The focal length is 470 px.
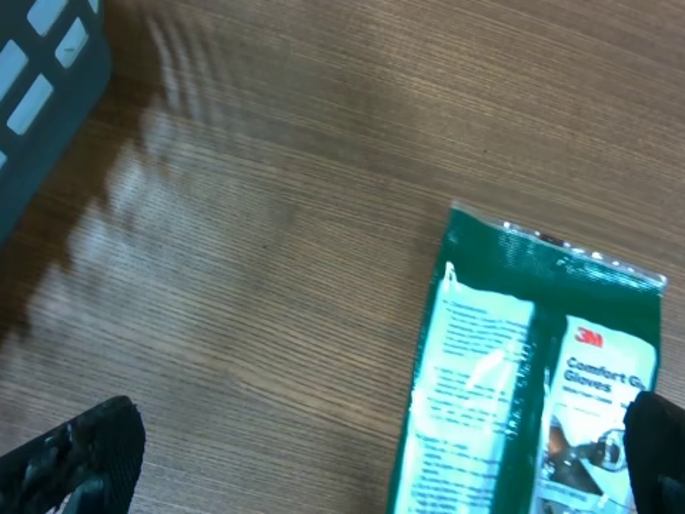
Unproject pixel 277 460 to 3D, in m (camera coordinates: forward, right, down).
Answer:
(0.232, -0.032, 0.101)

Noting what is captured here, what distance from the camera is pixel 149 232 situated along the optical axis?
0.255 metres

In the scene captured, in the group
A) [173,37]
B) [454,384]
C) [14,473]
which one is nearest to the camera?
[14,473]

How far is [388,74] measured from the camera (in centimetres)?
28.3

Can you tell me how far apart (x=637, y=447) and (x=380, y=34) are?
27.4cm

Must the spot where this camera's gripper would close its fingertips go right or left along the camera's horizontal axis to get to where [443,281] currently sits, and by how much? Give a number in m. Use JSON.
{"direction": "right", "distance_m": 0.045}

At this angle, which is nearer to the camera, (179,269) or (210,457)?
(210,457)

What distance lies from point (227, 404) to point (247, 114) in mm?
160

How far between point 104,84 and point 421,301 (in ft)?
0.697

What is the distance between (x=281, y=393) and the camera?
9.42 inches

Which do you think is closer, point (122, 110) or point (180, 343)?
point (180, 343)

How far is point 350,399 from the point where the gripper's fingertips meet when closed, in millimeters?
150

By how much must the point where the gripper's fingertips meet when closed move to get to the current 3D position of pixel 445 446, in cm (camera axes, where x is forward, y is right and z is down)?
(12.5, 4.2, 5.8)

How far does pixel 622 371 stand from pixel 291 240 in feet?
0.623

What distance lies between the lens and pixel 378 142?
0.273m

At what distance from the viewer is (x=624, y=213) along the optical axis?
269 mm

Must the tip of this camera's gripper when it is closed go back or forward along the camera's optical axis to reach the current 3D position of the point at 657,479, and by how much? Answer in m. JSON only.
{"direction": "back", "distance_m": 0.021}

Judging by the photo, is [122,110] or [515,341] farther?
[122,110]

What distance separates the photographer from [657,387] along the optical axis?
246mm

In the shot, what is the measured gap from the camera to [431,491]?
216mm

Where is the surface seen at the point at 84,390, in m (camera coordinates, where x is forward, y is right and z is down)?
(0.237, -0.125, 0.065)

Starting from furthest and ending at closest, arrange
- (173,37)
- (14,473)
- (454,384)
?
1. (173,37)
2. (454,384)
3. (14,473)

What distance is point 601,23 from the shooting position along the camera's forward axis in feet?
0.983

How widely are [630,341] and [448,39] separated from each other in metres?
0.212

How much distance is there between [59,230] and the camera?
254 mm

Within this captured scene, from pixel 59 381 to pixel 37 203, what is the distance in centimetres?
9.3

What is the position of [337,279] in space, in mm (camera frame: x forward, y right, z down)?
(254, -2, 12)
